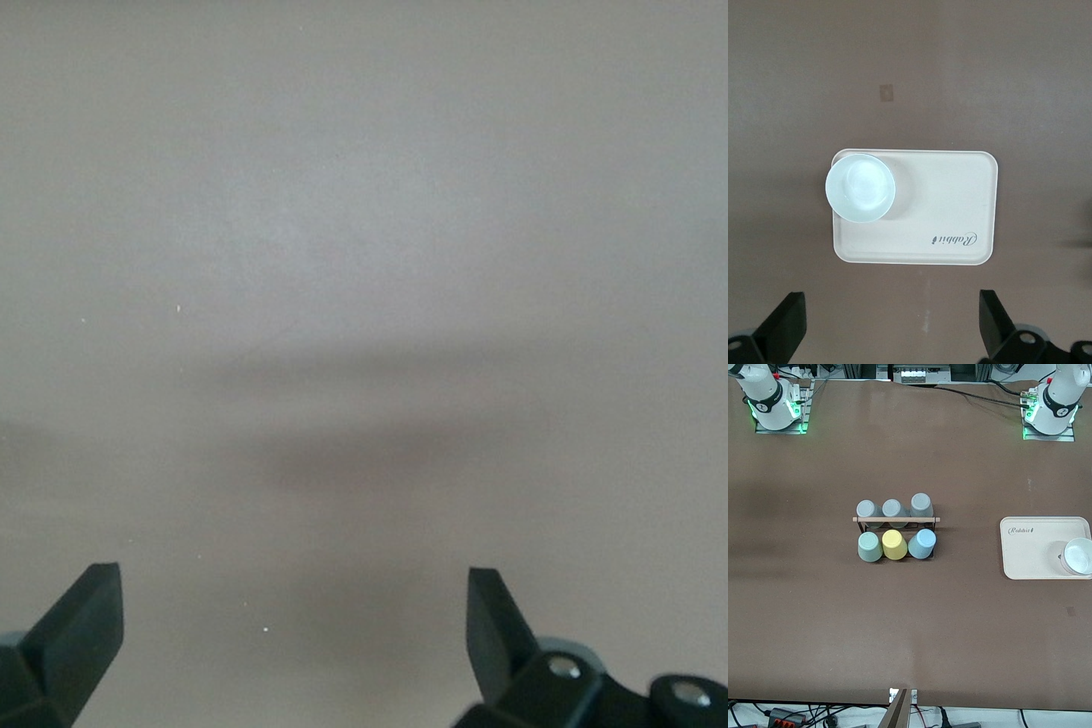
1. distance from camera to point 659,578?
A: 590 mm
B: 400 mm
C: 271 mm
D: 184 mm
A
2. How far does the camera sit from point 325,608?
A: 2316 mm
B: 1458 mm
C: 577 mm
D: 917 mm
C
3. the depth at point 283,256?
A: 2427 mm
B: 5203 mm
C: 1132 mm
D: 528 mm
D
